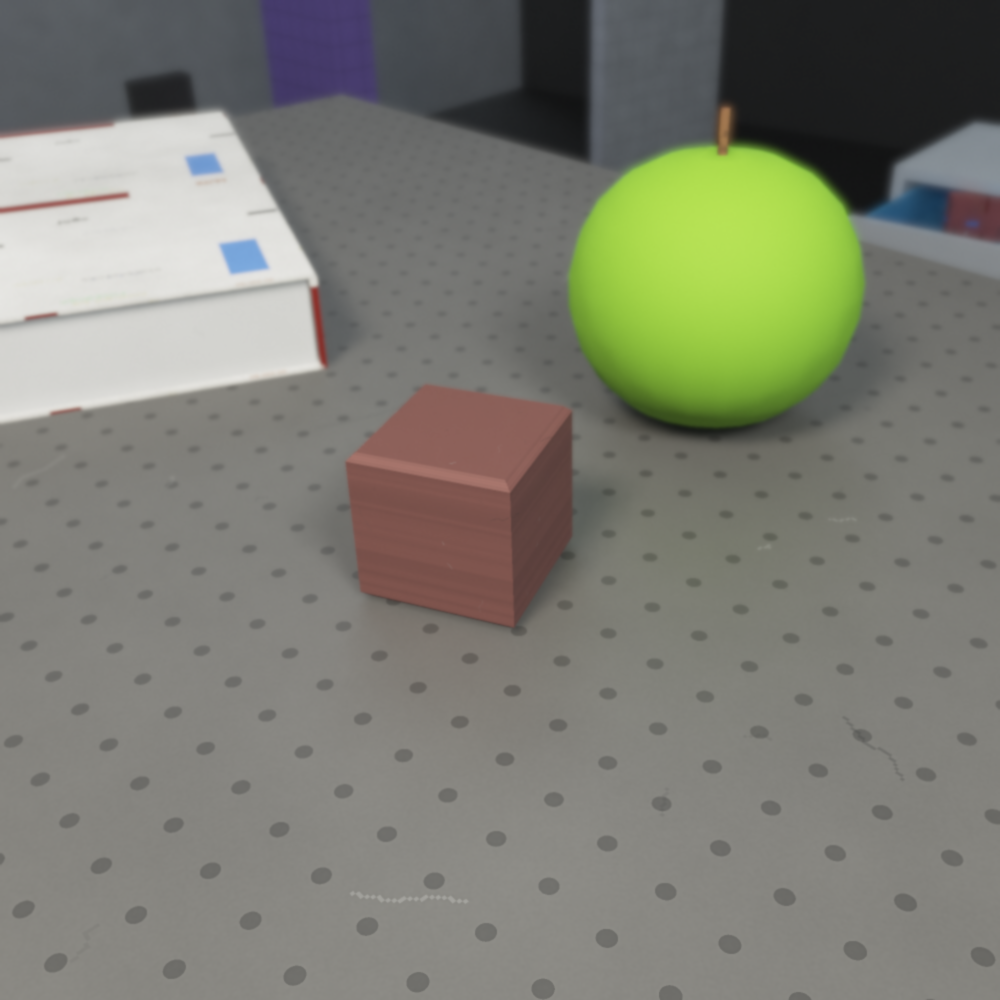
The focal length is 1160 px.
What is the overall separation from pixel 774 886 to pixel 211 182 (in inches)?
11.69

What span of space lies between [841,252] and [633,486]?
68 millimetres

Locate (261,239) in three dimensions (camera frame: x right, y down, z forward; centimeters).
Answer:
(-6.8, -7.4, 33.0)

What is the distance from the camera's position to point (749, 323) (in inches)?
9.66

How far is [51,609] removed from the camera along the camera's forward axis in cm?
23.0

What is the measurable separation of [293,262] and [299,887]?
18.9cm

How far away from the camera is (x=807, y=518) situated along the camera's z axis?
0.249m

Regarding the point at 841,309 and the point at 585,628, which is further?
the point at 841,309

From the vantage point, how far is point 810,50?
3.535 metres

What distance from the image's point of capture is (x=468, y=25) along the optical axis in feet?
13.176

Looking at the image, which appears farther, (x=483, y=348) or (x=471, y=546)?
(x=483, y=348)

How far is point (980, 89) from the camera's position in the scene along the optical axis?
3258 millimetres

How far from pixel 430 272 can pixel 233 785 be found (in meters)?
0.228

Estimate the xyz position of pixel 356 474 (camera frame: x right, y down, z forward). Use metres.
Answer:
(-0.026, -0.005, 0.214)

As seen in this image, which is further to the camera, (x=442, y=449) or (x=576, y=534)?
(x=576, y=534)

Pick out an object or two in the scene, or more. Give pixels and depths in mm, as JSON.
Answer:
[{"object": "block", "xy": [463, 502], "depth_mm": 207}]

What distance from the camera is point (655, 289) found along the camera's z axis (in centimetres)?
24.8

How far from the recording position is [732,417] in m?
0.265
